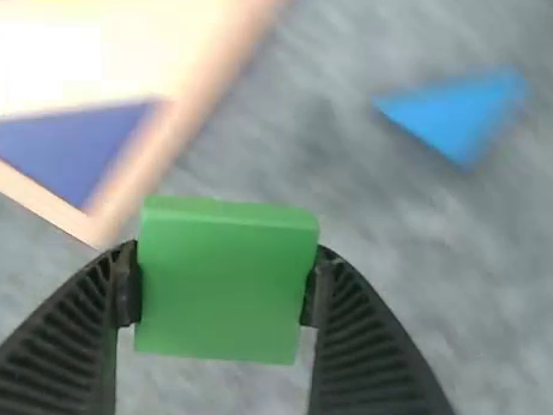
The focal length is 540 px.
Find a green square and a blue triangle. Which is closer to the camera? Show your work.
Green square: at (220, 276), depth ≈ 12.4 cm
Blue triangle: at (455, 115), depth ≈ 18.4 cm
Depths: 12.4 < 18.4
Answer: green square
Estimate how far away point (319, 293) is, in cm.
11.5
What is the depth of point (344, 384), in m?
0.09
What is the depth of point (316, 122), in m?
0.19
